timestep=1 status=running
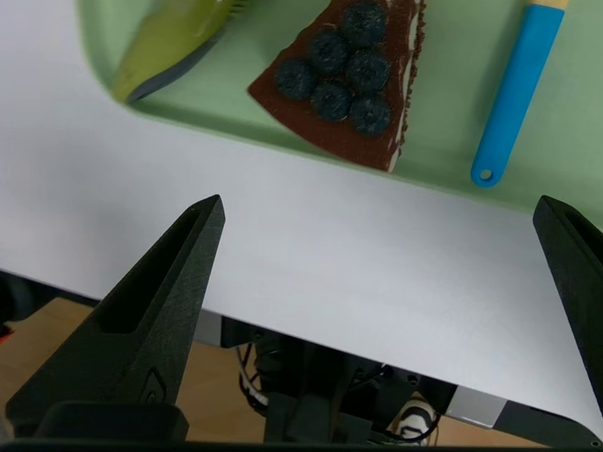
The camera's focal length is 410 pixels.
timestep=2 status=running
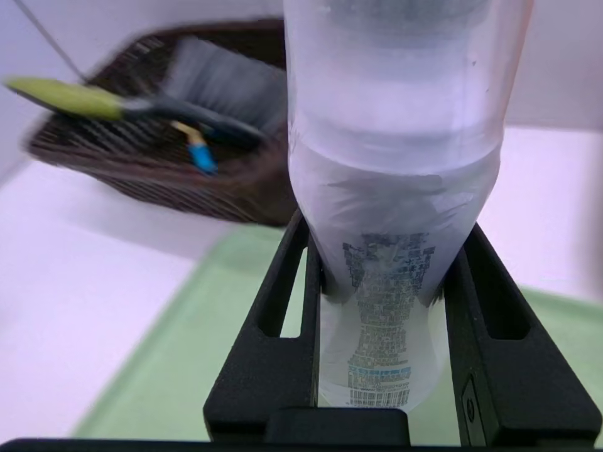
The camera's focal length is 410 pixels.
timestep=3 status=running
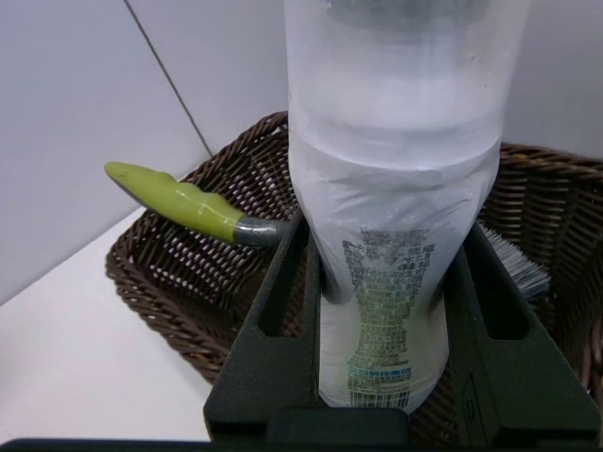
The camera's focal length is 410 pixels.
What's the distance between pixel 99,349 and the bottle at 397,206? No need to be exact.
~37 cm.

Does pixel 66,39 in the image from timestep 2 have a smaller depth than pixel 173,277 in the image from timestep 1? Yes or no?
No.

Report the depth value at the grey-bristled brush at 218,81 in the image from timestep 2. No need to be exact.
~39 cm.

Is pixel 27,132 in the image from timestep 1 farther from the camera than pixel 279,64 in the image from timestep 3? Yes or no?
No.

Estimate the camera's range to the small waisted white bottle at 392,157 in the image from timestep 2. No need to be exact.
~7 cm.

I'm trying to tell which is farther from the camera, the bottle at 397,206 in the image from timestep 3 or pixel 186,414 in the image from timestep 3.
Pixel 186,414 in the image from timestep 3.

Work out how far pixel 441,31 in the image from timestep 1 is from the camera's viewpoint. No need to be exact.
~18 cm.

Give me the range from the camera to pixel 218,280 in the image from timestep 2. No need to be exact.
~34 cm.

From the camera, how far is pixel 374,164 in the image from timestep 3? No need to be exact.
~7 cm.

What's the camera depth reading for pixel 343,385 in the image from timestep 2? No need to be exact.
~11 cm.

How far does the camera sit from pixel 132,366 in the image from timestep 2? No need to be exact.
~31 cm.

